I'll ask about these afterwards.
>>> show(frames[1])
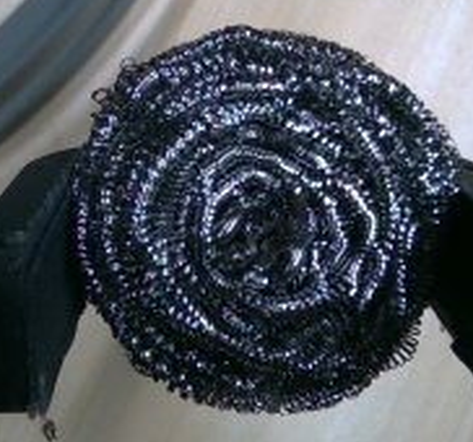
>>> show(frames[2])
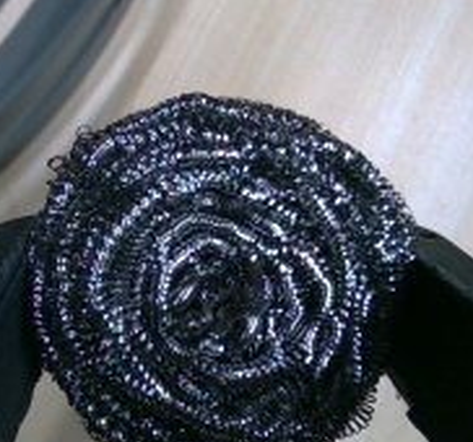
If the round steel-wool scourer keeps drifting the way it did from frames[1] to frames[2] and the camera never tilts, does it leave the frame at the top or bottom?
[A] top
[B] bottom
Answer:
B
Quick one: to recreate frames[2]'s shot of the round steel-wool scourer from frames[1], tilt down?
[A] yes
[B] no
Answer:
B
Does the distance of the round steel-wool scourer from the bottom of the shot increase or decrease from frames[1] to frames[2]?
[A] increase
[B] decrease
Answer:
B
